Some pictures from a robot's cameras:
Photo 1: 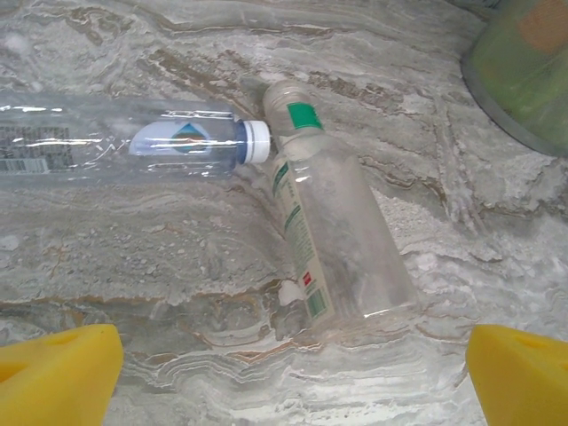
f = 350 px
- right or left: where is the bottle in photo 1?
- Left
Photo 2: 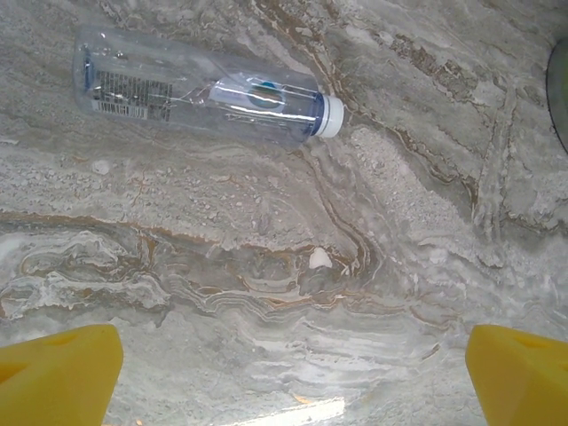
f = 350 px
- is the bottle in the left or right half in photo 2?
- Left
